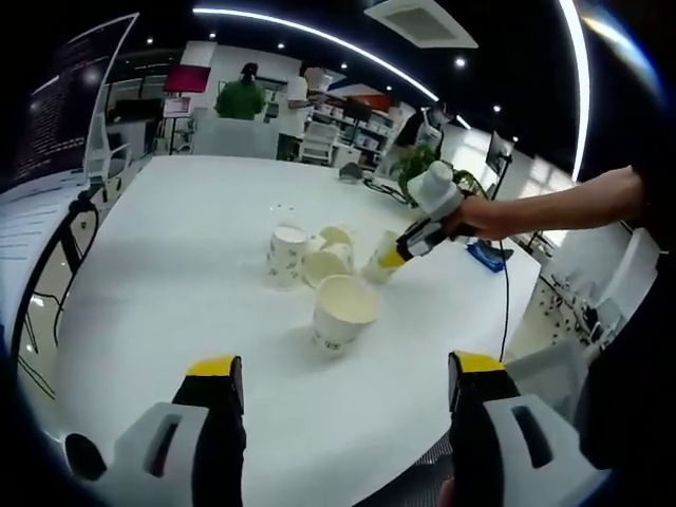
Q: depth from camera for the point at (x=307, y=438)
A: 173 mm
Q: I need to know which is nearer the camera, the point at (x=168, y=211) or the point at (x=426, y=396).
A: The point at (x=426, y=396)
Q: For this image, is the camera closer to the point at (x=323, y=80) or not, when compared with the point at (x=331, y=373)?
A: Nope
